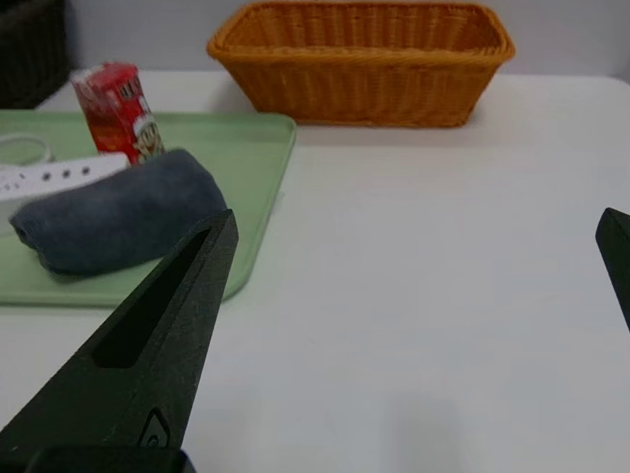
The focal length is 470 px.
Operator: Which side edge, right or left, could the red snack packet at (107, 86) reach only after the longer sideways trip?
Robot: Right
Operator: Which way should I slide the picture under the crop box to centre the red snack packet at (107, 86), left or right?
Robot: Right
